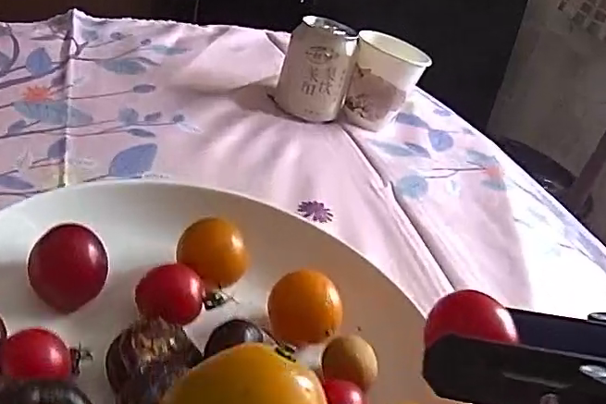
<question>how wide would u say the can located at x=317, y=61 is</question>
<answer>0.062 m</answer>
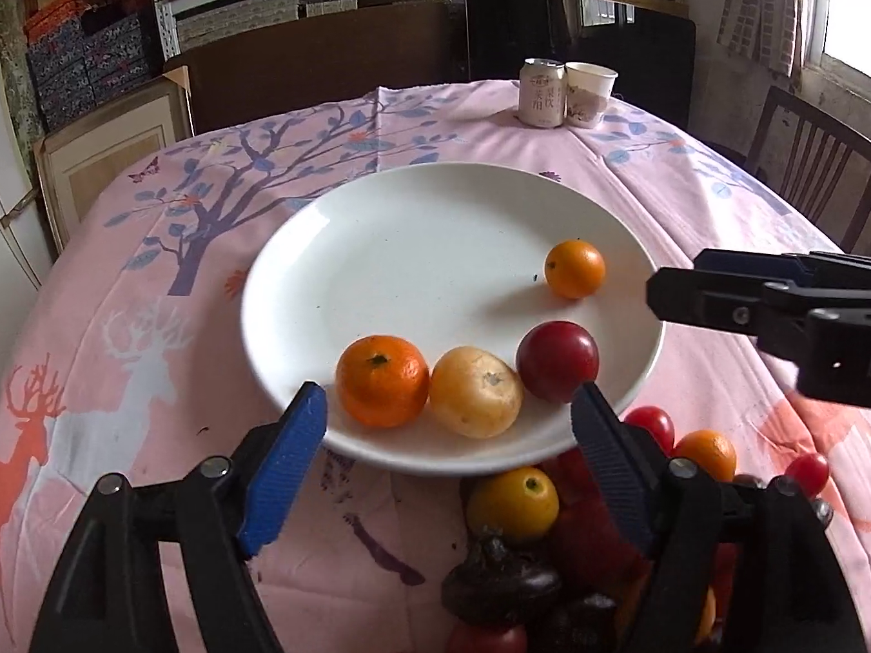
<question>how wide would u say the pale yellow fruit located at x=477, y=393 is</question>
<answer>0.042 m</answer>
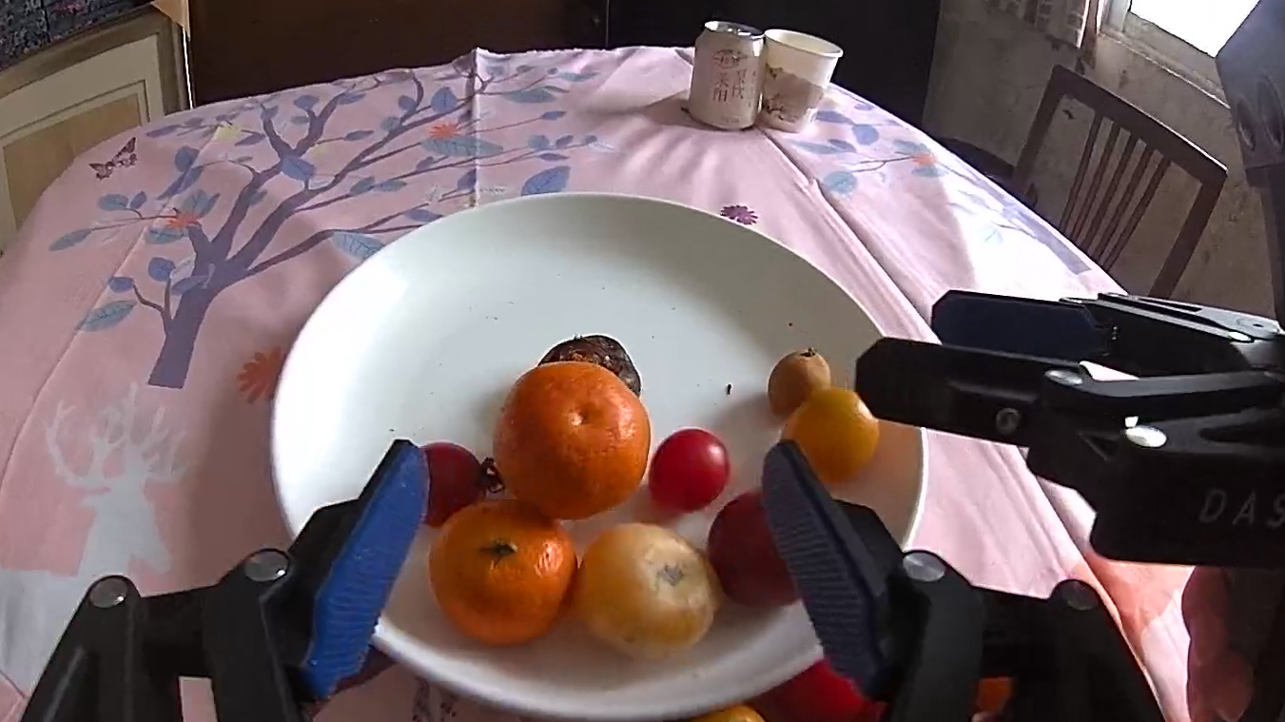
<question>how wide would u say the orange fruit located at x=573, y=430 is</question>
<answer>0.046 m</answer>
